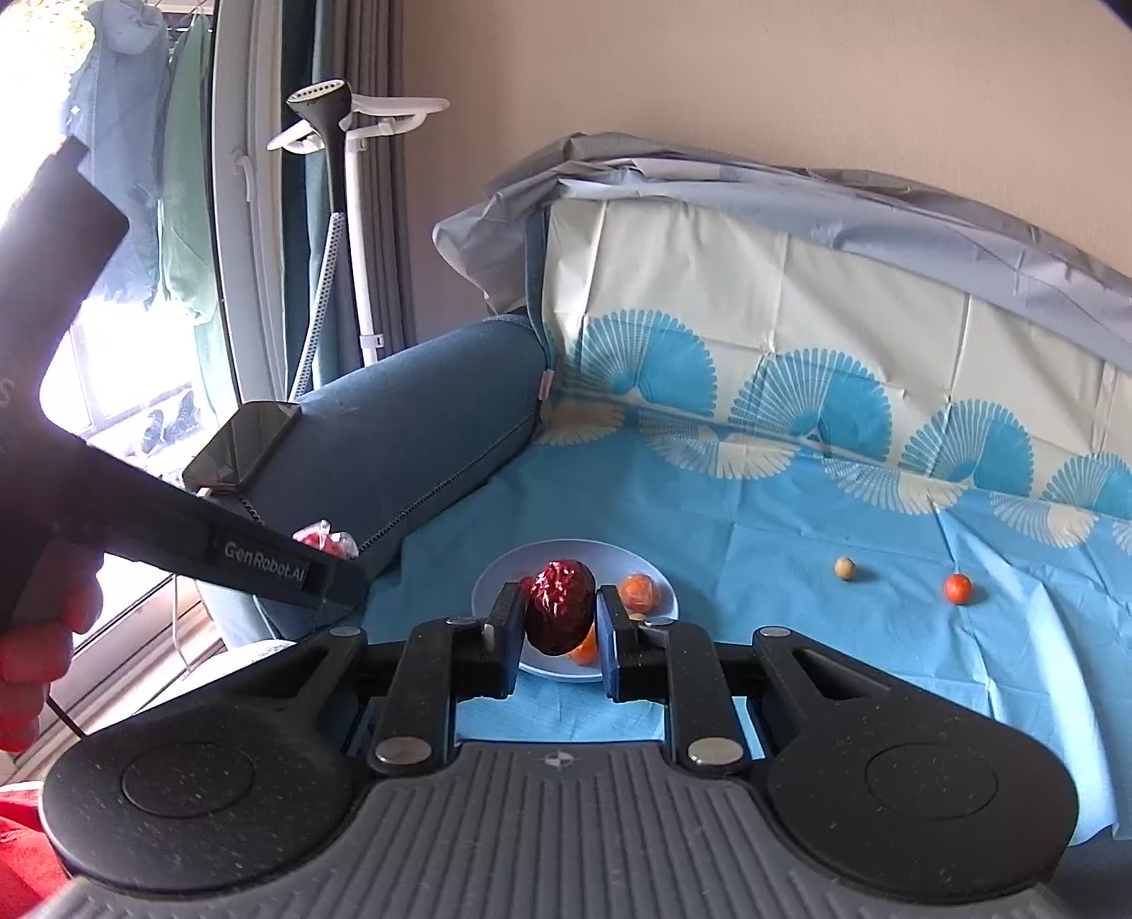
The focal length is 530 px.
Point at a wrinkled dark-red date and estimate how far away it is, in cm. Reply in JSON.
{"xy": [559, 605], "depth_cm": 12.5}
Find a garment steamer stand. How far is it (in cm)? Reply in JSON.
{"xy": [340, 213], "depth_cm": 83.3}
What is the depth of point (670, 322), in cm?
82.4
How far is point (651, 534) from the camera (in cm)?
64.1
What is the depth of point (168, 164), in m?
1.035
